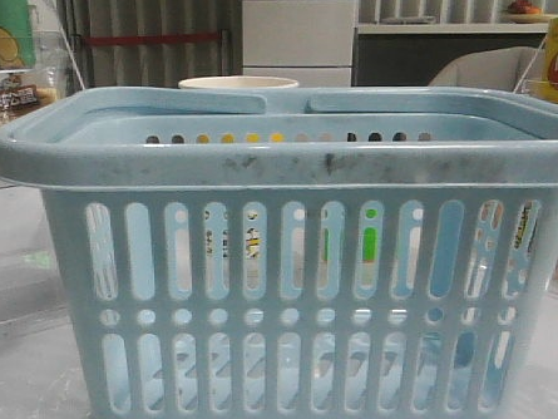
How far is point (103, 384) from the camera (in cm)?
34.7
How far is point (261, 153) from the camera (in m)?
0.268
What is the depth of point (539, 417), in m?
0.394
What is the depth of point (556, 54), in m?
0.623
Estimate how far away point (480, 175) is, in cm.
27.3
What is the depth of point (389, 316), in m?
0.326
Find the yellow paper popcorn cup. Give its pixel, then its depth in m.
(226, 80), 0.680 m
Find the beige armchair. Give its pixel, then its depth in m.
(513, 68), 1.629 m
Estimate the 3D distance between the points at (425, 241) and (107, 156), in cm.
15.7
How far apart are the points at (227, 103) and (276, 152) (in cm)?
22.3
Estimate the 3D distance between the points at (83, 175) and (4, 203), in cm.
63.8
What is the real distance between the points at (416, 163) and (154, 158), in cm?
11.4
